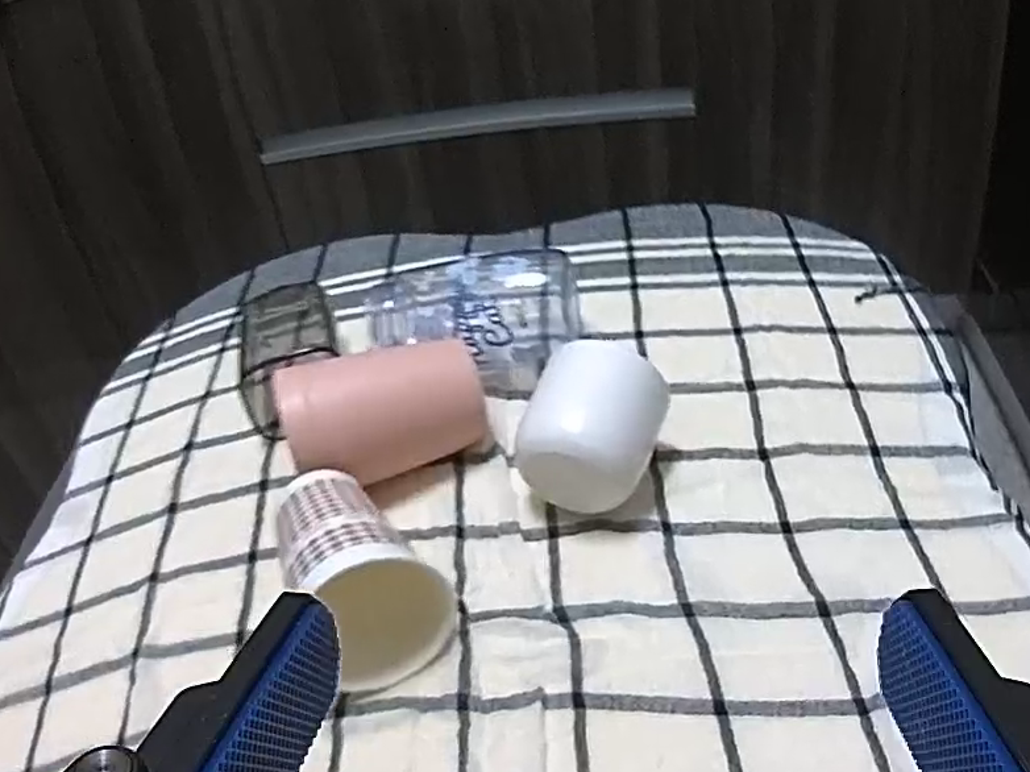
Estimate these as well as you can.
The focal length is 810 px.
how long is the thing, the pink cup at pixel (372,415)
Use a full sentence.
The longest side of the pink cup at pixel (372,415) is approximately 11 cm.
How wide is the white cup at pixel (592,422) where the fingers would close on it? Use a full sentence.
A grasp on the white cup at pixel (592,422) requires a jaw opening of about 6 cm.
How broad is the pink cup at pixel (372,415)? Use a full sentence.
The width of the pink cup at pixel (372,415) is 7 cm.
